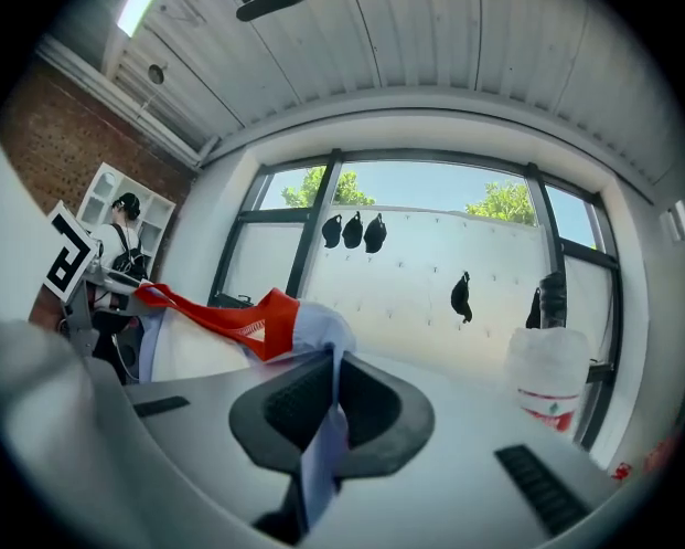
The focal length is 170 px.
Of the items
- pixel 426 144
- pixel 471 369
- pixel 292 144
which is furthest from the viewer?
pixel 292 144

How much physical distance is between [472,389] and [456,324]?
396 millimetres

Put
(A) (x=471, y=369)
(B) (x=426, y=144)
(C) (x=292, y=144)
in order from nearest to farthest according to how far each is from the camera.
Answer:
(A) (x=471, y=369) → (B) (x=426, y=144) → (C) (x=292, y=144)

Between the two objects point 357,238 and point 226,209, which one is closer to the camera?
point 357,238

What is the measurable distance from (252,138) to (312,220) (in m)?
1.268

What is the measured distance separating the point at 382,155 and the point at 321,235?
0.856 meters

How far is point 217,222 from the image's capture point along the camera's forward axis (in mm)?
1271

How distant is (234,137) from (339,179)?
1.444m

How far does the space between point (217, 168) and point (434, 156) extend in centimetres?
224.5

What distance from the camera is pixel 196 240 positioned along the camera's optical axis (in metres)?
1.180

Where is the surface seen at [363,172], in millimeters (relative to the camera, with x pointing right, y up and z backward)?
(177, 839, -1244)

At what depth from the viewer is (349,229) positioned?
111.1 centimetres

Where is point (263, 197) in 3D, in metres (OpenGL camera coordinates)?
(-0.831, 0.811, -1.548)

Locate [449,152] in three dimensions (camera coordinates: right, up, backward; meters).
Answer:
(0.846, 0.945, -1.002)

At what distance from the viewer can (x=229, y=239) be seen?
1406 mm

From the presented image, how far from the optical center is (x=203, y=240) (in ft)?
3.876

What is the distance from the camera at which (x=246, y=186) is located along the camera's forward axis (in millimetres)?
1452

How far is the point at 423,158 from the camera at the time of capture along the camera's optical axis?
1070 millimetres

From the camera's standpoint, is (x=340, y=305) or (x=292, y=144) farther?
(x=292, y=144)

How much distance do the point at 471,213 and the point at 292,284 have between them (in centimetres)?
128.2

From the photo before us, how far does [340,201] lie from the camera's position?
123.3cm

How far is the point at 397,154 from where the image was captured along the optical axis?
1140 millimetres
